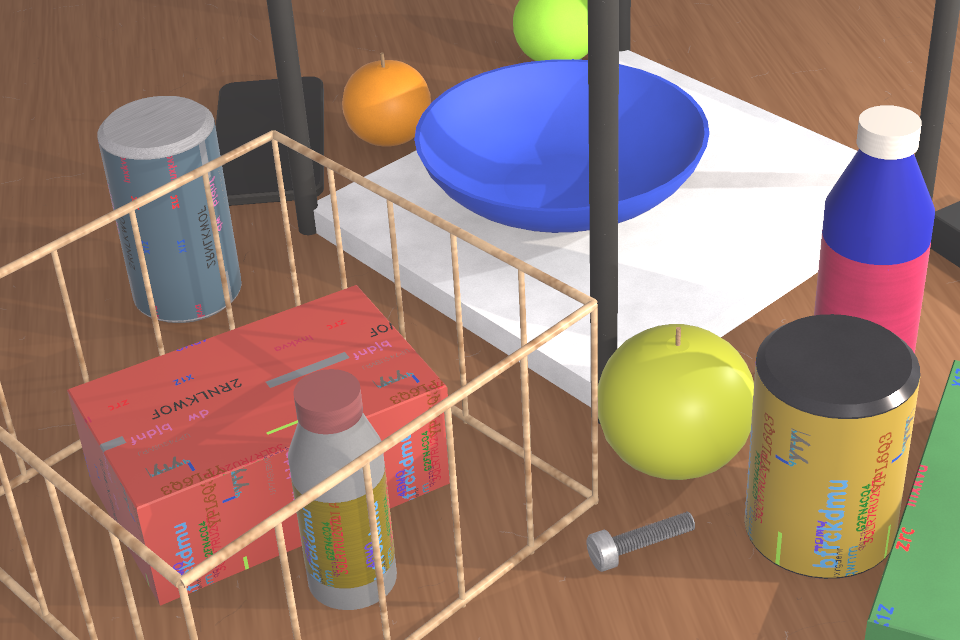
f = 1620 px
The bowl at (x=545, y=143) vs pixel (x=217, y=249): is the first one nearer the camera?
no
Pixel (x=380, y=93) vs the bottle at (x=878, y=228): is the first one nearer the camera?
no
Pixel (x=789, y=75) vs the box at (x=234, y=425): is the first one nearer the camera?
no
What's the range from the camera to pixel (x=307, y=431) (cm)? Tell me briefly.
The range from the camera to pixel (x=307, y=431) is 72.8 cm.
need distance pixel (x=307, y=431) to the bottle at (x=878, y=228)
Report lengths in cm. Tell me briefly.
A string stretched from pixel (x=307, y=431) to the bottle at (x=878, y=228) would measure 30.1 cm.
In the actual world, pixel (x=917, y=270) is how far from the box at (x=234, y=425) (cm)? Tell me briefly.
The straight-line distance between pixel (x=917, y=270) and the box at (x=234, y=425) is 35.2 cm.
